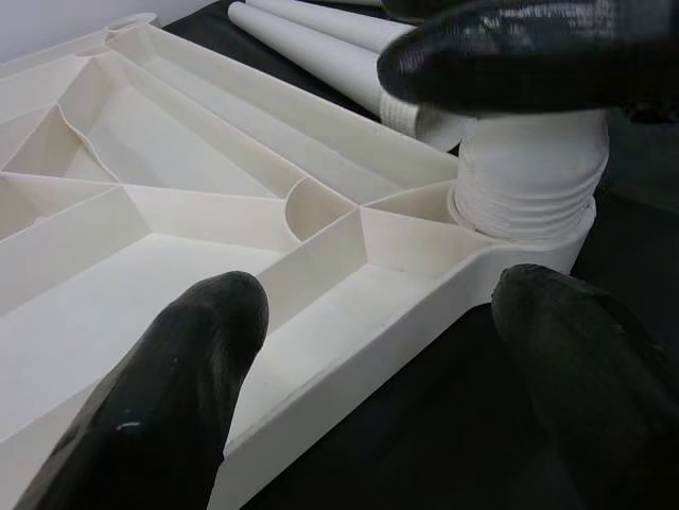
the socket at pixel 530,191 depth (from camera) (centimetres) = 13.5
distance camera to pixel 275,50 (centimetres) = 37.6
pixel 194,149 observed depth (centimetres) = 26.9
